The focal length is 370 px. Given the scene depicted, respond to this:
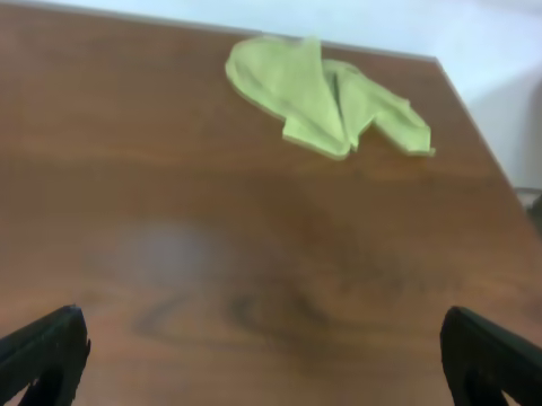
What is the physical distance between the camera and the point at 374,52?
0.767 m

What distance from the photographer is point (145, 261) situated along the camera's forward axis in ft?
1.318

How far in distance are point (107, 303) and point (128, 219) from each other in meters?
0.102

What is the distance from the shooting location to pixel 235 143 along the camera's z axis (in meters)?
0.530

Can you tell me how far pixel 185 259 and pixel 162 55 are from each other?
378 millimetres

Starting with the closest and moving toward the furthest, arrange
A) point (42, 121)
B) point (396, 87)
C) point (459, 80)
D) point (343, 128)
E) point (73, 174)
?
point (73, 174), point (42, 121), point (343, 128), point (396, 87), point (459, 80)

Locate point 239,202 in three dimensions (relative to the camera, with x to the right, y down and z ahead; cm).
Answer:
(-4.1, -0.1, 47.5)

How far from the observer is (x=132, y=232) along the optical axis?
416 mm

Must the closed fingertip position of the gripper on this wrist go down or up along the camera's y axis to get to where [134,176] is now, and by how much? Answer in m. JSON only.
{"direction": "up", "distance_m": 0.068}

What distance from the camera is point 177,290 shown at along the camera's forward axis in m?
0.392

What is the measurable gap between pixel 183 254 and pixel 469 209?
1.406ft

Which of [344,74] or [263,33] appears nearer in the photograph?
[344,74]

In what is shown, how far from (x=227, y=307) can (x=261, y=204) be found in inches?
5.67

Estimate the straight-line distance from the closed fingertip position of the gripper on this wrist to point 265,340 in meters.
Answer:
0.309

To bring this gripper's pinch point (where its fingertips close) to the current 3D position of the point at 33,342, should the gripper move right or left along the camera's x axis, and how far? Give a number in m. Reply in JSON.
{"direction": "left", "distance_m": 0.045}

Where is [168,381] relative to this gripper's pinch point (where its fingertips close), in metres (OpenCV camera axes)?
(-0.093, 0.135, 0.247)

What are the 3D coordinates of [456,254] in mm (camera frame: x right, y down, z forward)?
(254, 70, 508)

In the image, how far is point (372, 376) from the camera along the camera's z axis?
0.389m

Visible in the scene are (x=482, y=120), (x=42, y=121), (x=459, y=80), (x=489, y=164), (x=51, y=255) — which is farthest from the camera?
(x=482, y=120)

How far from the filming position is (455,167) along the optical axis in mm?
611

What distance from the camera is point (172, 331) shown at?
1.204ft

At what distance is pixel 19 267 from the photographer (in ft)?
1.201

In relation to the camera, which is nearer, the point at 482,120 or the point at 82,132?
the point at 82,132

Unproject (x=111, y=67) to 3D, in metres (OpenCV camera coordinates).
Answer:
(-0.252, -0.214, 0.565)

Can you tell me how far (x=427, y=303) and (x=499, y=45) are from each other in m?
0.679

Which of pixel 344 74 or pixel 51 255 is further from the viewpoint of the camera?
pixel 344 74

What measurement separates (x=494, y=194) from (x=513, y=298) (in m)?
0.180
